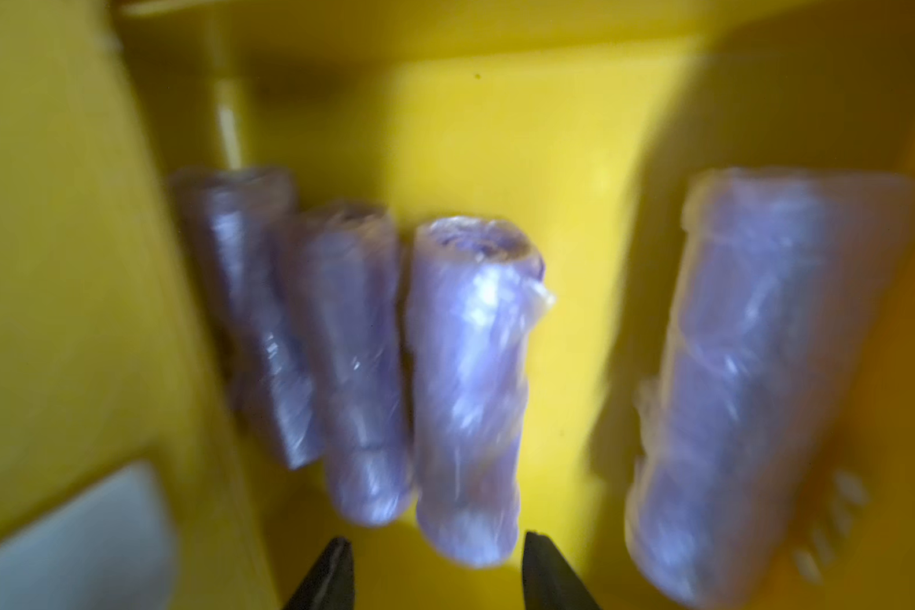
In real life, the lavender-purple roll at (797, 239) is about 105 millimetres long.
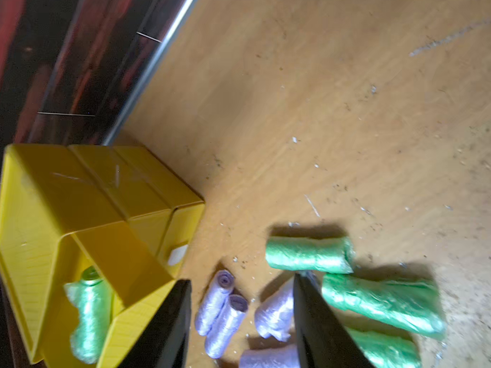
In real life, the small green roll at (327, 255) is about 109 millimetres long.
